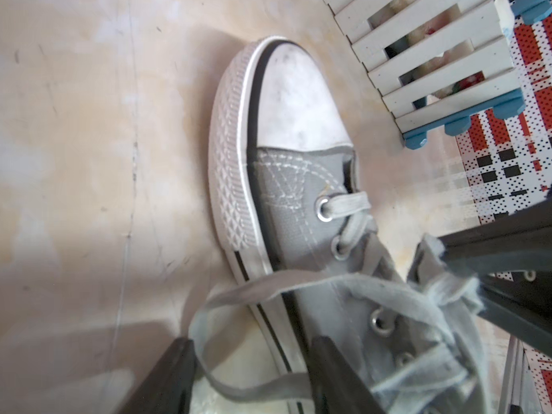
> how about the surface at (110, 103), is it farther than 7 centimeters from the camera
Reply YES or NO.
YES.
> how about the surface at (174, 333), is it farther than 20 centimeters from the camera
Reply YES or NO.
NO.
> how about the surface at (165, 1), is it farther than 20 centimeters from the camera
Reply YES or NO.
NO.
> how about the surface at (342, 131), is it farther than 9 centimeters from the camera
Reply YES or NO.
YES.
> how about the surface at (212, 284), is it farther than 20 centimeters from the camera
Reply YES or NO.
NO.
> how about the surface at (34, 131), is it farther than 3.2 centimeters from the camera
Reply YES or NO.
YES.
